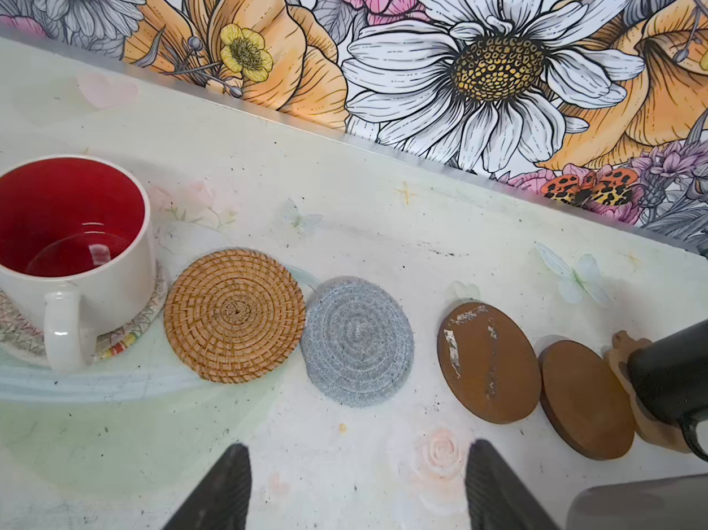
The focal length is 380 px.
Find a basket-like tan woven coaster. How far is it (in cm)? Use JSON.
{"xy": [234, 314], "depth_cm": 30.5}
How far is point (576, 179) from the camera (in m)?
0.585
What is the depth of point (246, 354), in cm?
29.2
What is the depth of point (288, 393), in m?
0.294
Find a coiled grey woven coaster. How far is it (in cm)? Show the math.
Pixel: (356, 342)
Opposite edges: (347, 405), (368, 281)
Size in the image = sqrt((368 - 347)**2 + (405 - 281)**2) = 126 px
True size ~ 10.8 cm
Distance from the camera = focal length * true size / size in the image = 380 * 10.8 / 126 = 32.6 cm
